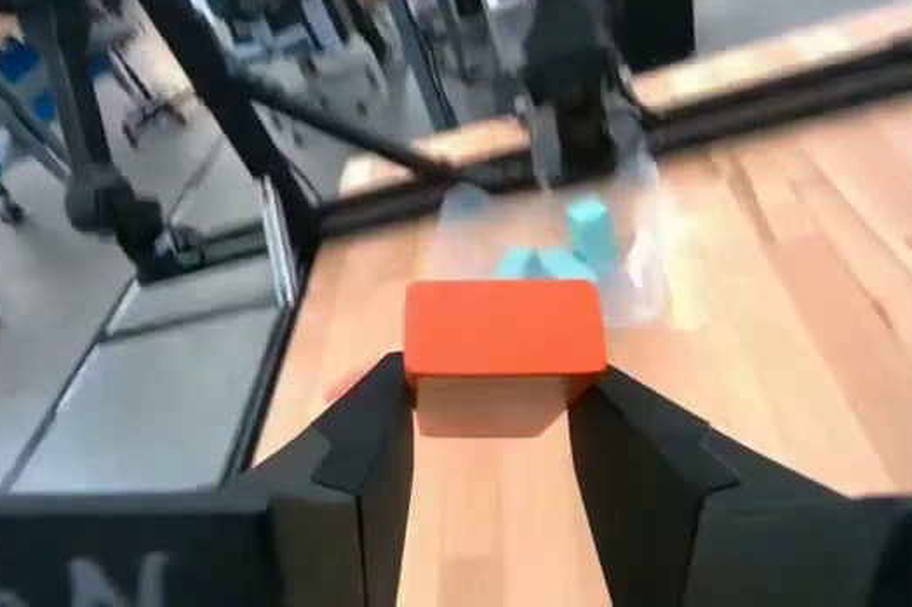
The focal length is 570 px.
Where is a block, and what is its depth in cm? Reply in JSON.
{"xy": [590, 214], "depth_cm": 49.4}
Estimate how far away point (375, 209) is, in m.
0.72
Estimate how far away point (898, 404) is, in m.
0.36
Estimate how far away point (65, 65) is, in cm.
63.2
